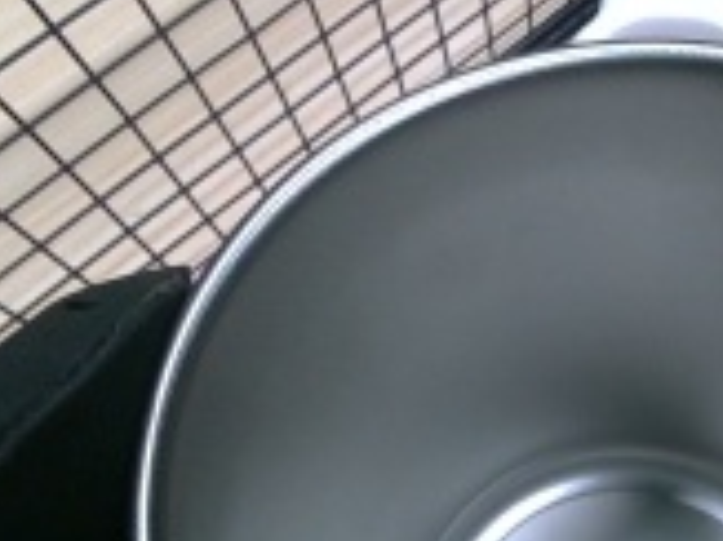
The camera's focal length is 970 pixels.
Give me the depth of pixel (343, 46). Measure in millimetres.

about 250 mm

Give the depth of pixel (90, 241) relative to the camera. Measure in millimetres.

about 241 mm

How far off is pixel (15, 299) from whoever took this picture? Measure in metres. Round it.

about 0.24 m

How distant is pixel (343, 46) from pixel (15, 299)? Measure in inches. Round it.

about 4 in

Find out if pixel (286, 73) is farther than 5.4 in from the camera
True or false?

true

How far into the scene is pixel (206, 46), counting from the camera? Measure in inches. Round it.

about 10 in

